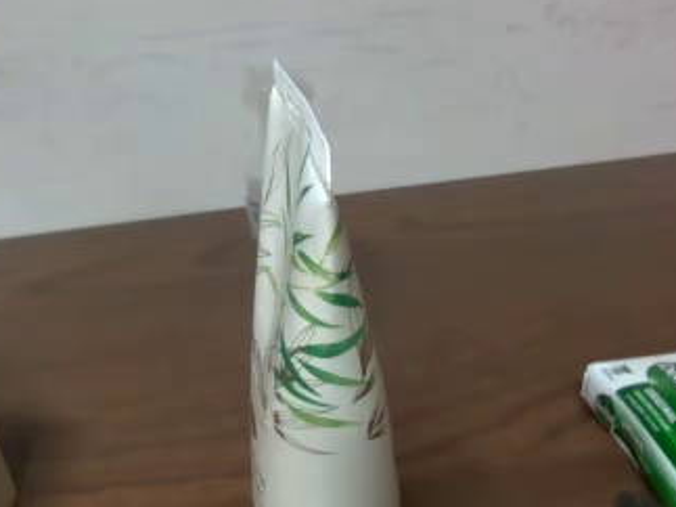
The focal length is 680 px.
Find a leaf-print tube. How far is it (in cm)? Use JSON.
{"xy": [325, 495], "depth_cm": 17.9}
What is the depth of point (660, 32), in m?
0.557
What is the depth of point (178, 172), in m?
0.582
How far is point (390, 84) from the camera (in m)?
0.559
